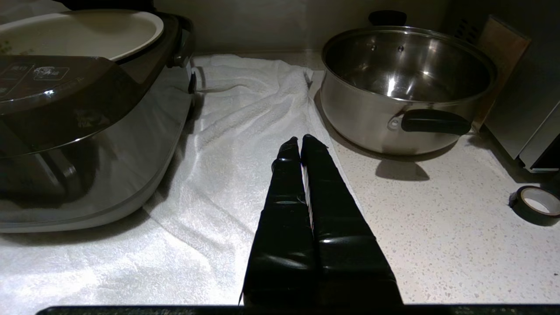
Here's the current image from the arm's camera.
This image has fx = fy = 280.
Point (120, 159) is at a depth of 27.2 centimetres.
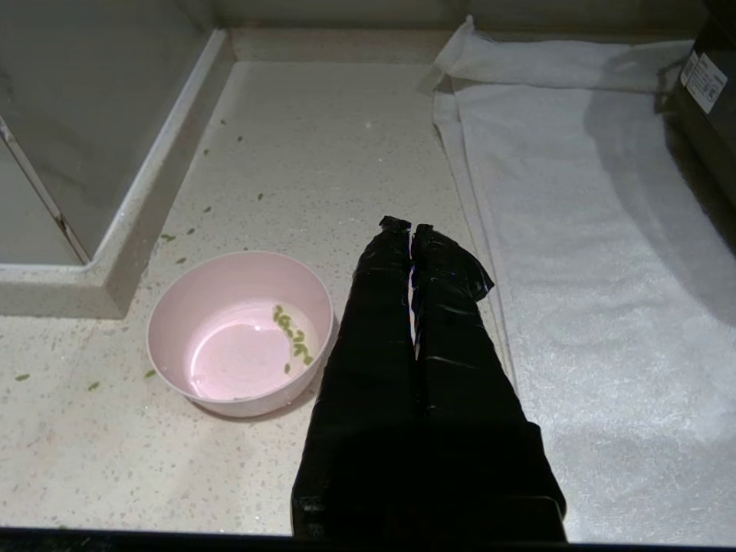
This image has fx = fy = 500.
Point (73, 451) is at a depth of 30.8 centimetres.
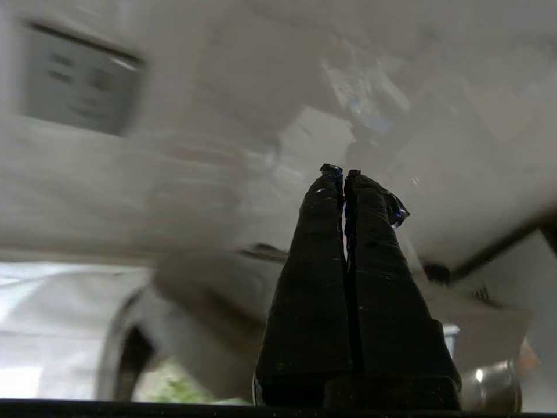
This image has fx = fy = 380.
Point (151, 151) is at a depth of 40.7 centimetres.
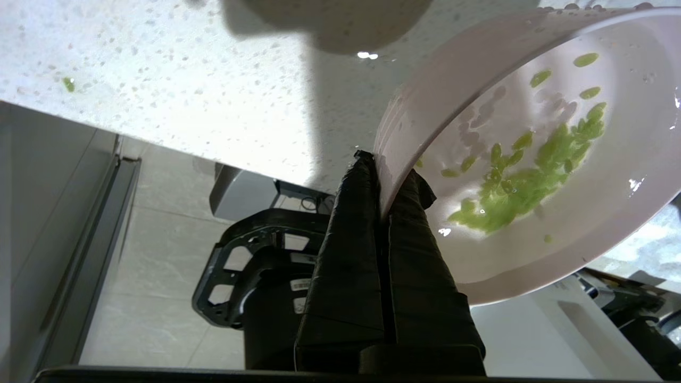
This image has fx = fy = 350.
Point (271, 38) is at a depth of 21.6 centimetres.
